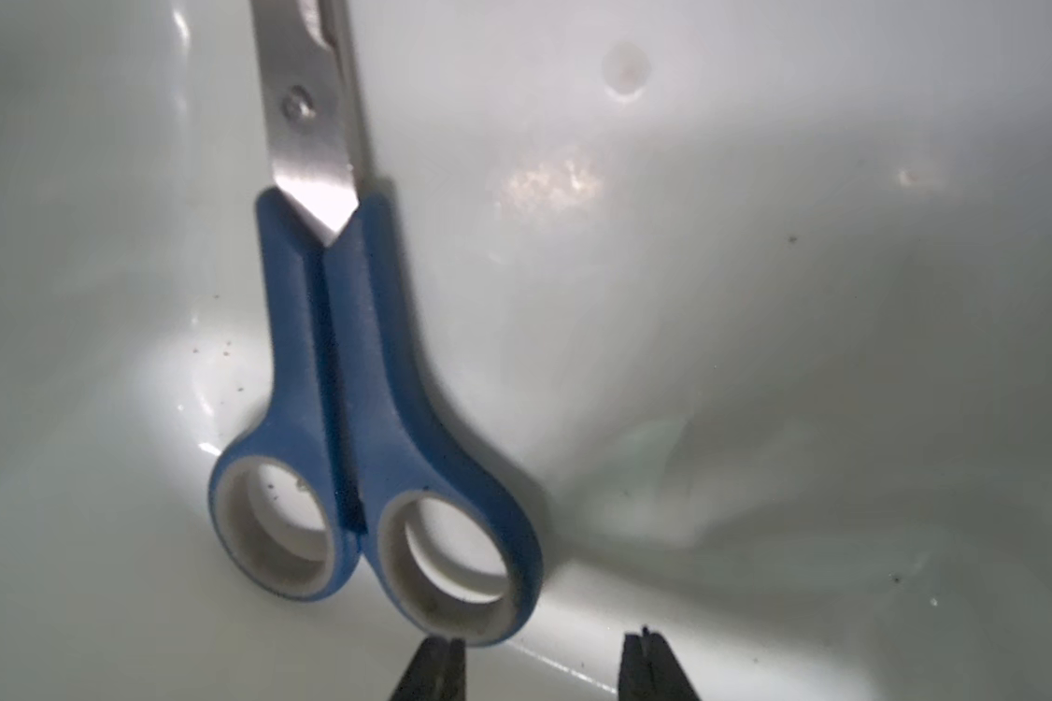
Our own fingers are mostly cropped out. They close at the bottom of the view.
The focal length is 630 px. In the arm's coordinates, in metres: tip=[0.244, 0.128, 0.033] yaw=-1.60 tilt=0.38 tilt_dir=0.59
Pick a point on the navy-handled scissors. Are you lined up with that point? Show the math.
Navy-handled scissors: at (324, 439)
Going straight down, the gripper lands at: (565, 561)
Gap right in the image ≈ -0.042 m
Gap up in the image ≈ 0.025 m
Image right, in the arm's axes = (cos(yaw), sin(yaw)) = (cos(-1.60), sin(-1.60)) = (-0.029, -1.000)
Image up, in the arm's axes = (-sin(yaw), cos(yaw)) = (1.000, -0.029)
Move = gap right × image right + gap up × image up = -0.042 × (-0.029, -1.000) + 0.025 × (1.000, -0.029) = (0.026, 0.041) m
New position = tip + move = (0.244, 0.128) + (0.026, 0.041) = (0.270, 0.169) m
Distance to move = √(0.026² + 0.041²) = 0.049 m
Lined up (within 0.02 m)? 0.049 ≥ 0.02, so no
